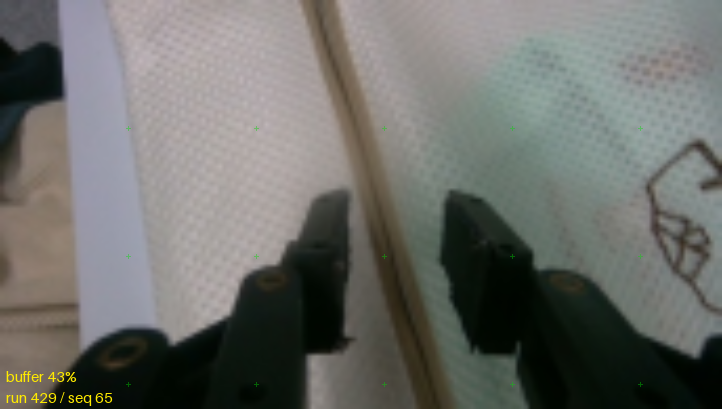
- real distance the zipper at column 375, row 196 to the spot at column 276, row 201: 3.6 cm
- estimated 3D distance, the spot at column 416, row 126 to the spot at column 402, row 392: 9.4 cm
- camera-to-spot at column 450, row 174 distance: 13.1 cm
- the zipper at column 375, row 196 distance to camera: 13.6 cm
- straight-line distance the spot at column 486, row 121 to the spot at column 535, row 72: 3.0 cm
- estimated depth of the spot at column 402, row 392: 12.2 cm
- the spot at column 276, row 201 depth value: 13.6 cm
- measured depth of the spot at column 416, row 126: 14.0 cm
